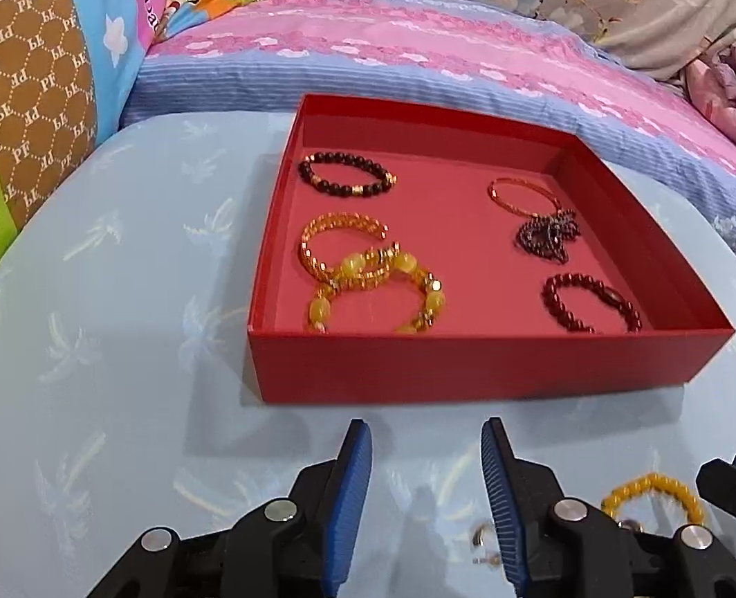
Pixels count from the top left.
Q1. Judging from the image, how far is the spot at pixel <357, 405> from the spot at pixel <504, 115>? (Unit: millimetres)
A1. About 395 millimetres.

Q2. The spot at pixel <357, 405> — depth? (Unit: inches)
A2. Maybe 7.0 inches.

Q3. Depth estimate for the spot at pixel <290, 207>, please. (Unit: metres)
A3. I'd say 0.265 metres.

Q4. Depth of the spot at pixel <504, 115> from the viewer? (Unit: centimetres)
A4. About 43.5 centimetres.

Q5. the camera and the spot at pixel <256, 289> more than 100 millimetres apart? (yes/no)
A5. Yes

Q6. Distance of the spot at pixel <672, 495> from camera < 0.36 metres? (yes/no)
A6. Yes

